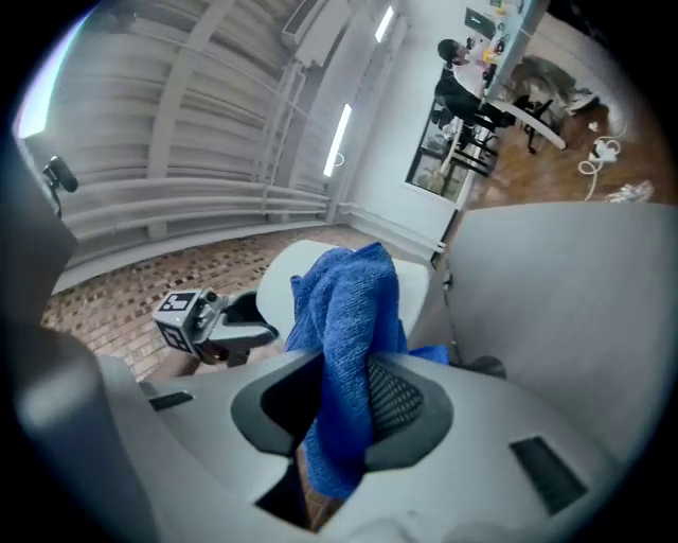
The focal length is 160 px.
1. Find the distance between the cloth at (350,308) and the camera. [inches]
That's 3.9 in.
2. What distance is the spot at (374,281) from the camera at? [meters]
Estimated at 0.103 m.
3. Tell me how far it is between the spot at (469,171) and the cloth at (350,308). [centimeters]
About 419.2 cm, straight-line.
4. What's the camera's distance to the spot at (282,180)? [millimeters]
That's 2116 mm.
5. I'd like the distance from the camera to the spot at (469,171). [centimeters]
Depth: 248.6 cm.
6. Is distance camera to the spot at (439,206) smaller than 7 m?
yes
